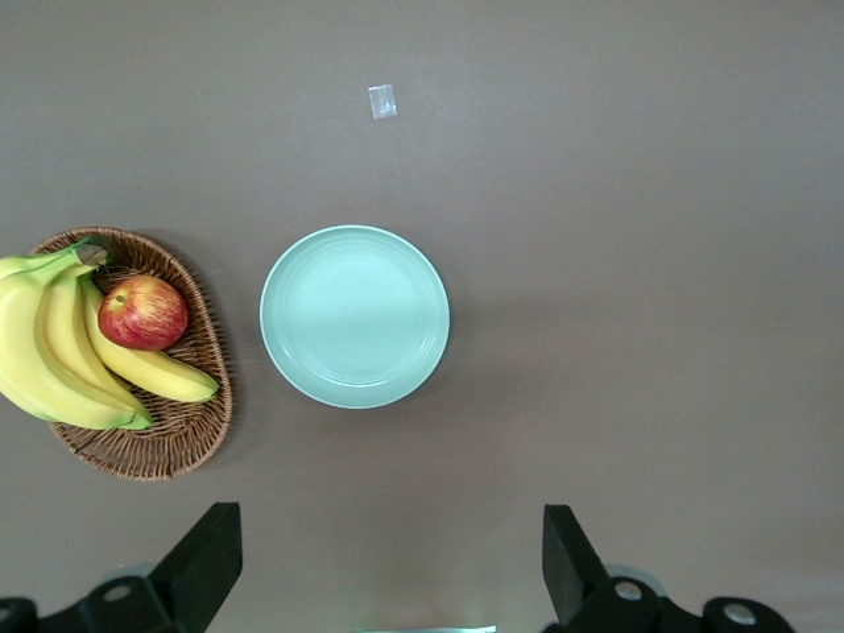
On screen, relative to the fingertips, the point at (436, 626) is lower.
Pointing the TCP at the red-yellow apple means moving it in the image up.
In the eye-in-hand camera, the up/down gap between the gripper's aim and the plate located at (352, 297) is 0.05 m up.
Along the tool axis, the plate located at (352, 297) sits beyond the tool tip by 0.39 m.
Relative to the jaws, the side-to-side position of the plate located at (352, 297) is 0.07 m to the left.
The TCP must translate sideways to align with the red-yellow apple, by 0.26 m to the left.
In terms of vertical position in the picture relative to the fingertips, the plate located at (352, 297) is further up.
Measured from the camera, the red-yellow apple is 0.48 m away.
